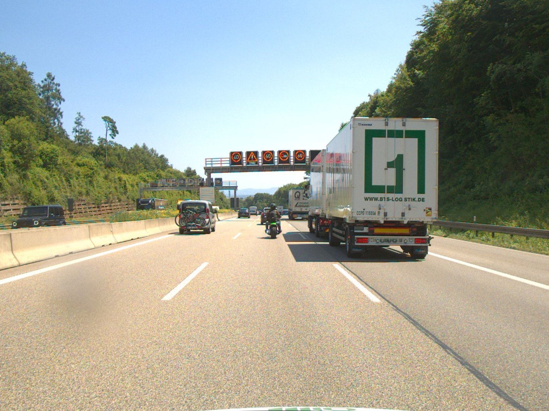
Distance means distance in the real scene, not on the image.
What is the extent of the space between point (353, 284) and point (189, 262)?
5574 millimetres

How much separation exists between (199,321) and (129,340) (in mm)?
1250

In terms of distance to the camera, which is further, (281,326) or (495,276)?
(495,276)

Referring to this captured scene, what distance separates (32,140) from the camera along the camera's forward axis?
6892cm

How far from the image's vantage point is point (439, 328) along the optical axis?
691cm

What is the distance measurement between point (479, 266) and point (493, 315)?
6.84m

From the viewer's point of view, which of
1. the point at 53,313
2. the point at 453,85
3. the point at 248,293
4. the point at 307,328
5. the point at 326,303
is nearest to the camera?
the point at 307,328

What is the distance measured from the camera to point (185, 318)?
295 inches

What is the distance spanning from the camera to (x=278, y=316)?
7.62m

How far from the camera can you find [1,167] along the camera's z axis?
63710 millimetres

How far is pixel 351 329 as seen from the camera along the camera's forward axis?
6.84m

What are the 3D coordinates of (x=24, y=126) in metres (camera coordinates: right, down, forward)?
(-30.62, -9.21, 68.21)

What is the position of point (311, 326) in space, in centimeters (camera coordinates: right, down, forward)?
(46, 145, 695)

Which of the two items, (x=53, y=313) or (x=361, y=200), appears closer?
(x=53, y=313)

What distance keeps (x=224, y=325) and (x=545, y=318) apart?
4.38 metres

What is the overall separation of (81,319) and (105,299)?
162cm

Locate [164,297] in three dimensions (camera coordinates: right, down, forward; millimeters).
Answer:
(-1800, 1441, 9100)

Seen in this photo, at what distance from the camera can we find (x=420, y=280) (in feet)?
37.2

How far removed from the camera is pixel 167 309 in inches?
320

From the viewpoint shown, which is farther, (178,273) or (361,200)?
(361,200)

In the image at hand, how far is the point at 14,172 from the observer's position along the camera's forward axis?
66964 millimetres

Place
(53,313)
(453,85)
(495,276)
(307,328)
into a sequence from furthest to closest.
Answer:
(453,85), (495,276), (53,313), (307,328)

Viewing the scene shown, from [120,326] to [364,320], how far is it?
3.12 meters
